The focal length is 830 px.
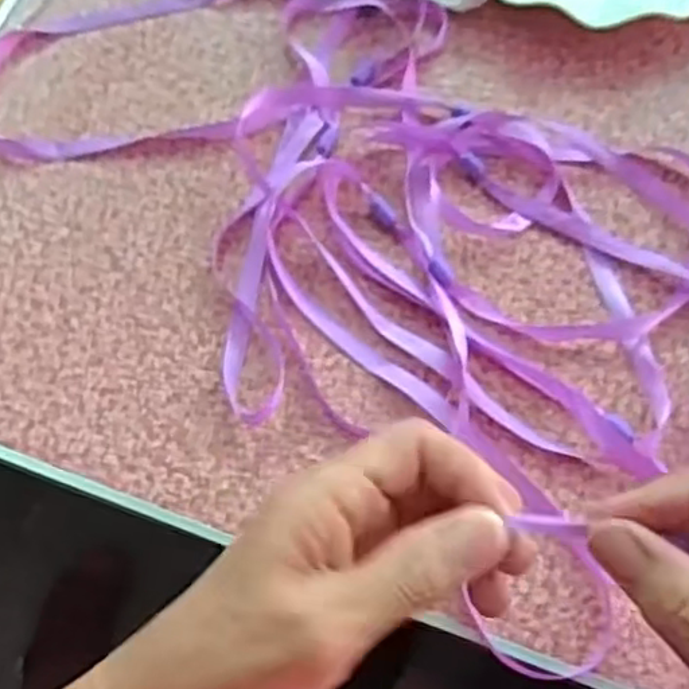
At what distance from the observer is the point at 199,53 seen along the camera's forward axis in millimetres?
464

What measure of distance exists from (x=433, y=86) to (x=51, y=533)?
2.628ft

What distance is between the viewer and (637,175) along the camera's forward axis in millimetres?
436

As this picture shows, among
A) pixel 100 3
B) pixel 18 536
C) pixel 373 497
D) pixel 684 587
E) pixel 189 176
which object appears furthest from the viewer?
pixel 18 536

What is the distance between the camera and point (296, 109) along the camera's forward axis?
0.45 meters

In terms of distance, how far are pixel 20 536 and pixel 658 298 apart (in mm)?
876

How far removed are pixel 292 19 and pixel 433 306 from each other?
188 mm

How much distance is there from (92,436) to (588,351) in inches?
9.21

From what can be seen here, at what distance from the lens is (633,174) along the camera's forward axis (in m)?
0.44

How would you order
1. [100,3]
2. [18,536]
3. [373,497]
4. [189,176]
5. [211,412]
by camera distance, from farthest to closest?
[18,536] → [100,3] → [189,176] → [211,412] → [373,497]

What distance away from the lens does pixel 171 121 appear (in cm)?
44.6

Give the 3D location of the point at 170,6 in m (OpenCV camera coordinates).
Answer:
(-0.098, -0.188, 0.477)

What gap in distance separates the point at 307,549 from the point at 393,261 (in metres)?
0.20

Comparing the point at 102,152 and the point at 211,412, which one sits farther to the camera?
the point at 102,152

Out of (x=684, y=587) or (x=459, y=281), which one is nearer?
(x=684, y=587)

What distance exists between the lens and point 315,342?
0.40 metres

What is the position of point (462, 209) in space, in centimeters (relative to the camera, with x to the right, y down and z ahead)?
(5.8, -6.7, 42.5)

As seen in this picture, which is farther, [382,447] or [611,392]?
[611,392]

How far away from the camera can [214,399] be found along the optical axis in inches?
15.12

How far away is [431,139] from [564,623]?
0.24 metres

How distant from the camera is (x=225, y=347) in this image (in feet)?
1.29

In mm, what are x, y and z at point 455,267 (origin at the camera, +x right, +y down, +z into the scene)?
(54, -37, 415)

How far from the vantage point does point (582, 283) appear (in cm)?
41.2
